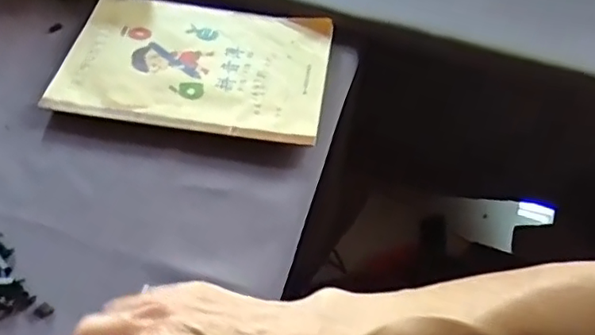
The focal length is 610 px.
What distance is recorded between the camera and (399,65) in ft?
1.848

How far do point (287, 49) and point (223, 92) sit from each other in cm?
7.6

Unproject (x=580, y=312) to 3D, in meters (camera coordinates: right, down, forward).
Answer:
(0.155, 0.079, 0.331)

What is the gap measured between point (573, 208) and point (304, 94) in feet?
1.396

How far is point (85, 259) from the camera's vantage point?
39.0cm

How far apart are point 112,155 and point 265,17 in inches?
7.64

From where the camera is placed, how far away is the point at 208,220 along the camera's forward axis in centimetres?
41.6

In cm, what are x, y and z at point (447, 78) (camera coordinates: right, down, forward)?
(14.1, -8.3, 56.3)

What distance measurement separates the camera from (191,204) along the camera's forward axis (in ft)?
1.391

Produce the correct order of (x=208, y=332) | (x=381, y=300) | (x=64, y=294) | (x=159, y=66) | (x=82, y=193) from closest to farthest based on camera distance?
(x=208, y=332) < (x=381, y=300) < (x=64, y=294) < (x=82, y=193) < (x=159, y=66)

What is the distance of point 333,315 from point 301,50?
28.4 cm

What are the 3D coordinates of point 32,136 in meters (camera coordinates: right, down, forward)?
(-0.198, -0.023, 0.454)

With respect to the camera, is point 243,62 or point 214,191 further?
point 243,62

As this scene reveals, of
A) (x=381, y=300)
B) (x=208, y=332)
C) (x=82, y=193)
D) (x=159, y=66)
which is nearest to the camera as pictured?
(x=208, y=332)

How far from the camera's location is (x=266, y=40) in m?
0.528

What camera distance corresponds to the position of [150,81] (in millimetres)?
488

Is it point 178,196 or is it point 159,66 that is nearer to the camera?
point 178,196

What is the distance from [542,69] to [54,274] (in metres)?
0.427

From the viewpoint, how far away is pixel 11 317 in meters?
0.362

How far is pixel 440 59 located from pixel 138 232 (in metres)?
0.312

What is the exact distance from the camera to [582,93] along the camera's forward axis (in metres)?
0.543

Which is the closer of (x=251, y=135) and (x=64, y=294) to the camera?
(x=64, y=294)

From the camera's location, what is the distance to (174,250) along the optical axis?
399mm
